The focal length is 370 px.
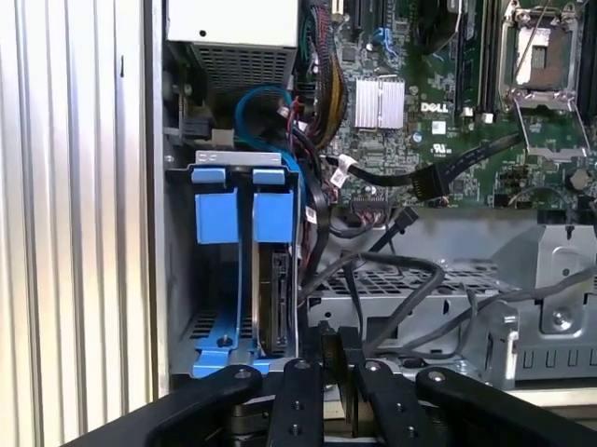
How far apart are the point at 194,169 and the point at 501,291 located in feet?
0.789

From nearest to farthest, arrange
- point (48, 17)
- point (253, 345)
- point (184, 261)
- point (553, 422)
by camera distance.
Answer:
point (553, 422) → point (253, 345) → point (184, 261) → point (48, 17)

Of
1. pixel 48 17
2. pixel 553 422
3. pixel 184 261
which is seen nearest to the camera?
pixel 553 422

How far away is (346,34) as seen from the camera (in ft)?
1.051

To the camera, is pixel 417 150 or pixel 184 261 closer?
pixel 184 261

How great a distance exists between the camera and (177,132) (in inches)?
7.63

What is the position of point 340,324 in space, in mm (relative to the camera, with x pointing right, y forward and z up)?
(30, 264, -70)

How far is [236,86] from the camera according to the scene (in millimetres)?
242

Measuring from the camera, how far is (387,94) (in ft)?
1.054

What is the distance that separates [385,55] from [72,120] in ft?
0.936

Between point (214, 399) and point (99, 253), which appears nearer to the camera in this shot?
point (214, 399)

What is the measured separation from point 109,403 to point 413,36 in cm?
44.5

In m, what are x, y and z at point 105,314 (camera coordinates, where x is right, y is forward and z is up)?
(-0.181, 0.344, -0.082)

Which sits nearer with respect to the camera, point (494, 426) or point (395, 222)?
point (494, 426)

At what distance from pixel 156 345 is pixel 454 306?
0.204 metres

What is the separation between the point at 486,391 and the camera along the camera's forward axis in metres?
0.104

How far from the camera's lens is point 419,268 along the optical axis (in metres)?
0.329

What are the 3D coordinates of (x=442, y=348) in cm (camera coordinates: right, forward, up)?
(10.4, 26.5, -8.8)

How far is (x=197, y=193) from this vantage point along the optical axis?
0.190 metres

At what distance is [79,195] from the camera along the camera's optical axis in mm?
332

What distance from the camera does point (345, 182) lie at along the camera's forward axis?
334 mm

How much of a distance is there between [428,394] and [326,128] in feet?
0.646

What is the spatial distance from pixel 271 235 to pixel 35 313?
279mm
